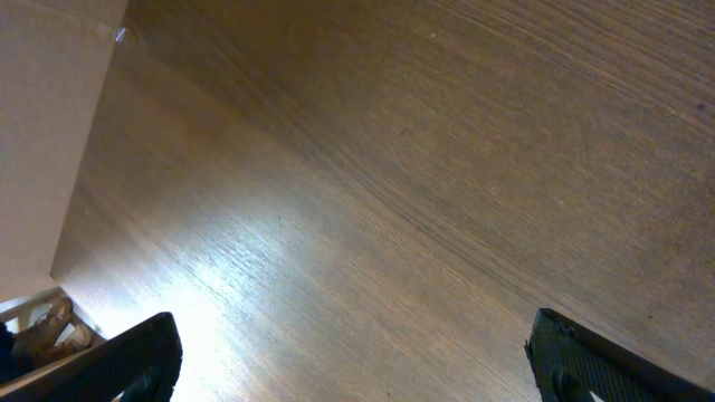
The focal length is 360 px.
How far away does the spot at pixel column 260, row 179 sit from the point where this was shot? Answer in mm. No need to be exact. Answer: 375 mm or so.
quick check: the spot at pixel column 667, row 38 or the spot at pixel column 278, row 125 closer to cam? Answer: The closer one is the spot at pixel column 667, row 38.
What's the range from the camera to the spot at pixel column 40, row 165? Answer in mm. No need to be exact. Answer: 453 mm from the camera.
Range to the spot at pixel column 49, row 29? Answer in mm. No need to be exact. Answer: It's about 383 mm away.
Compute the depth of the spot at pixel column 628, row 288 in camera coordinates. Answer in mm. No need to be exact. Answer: It's roughly 262 mm from the lens.
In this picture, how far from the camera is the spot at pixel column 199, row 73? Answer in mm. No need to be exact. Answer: Depth: 392 mm.
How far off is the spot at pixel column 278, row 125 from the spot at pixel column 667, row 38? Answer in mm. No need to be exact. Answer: Roughly 311 mm in a straight line.
